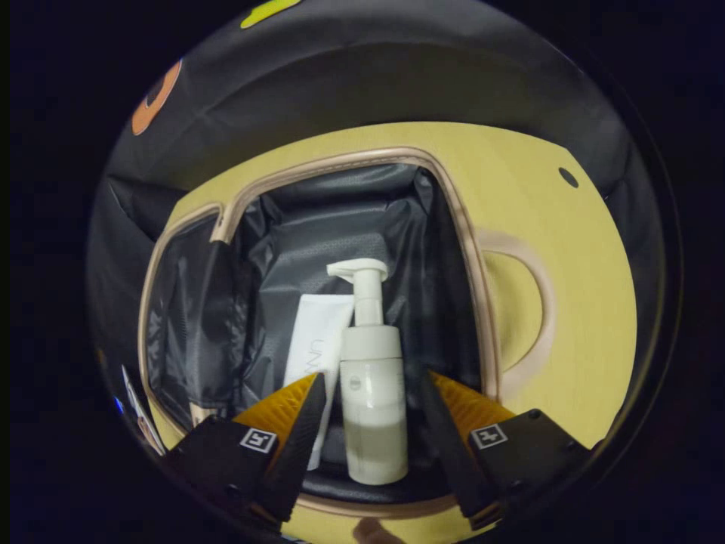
Between the wooden table seen at (569, 301) and the white pump bottle seen at (372, 378), which is further from where the shot was taken? -> Comparing the wooden table seen at (569, 301) and the white pump bottle seen at (372, 378), the more distant object is the wooden table.
Distance of the suitcase seen at (470, 249) from the lens? Report lengths in centimeters. -> The distance between the camera and the suitcase seen at (470, 249) comes out to 17 cm.
Is it the point at (553, 153) or the point at (548, 372) that's farther from the camera? -> Between the point at (553, 153) and the point at (548, 372), the greater distance from the camera belongs to the point at (553, 153).
closer to camera: the point at (505, 237) or the point at (452, 248)? -> For the point at (505, 237) versus the point at (452, 248), closer to the camera is the point at (452, 248).
Compute the depth of the point at (415, 319) in camera coordinates. Report lengths in centimeters. -> In camera coordinates, the point at (415, 319) has a depth of 21 cm.
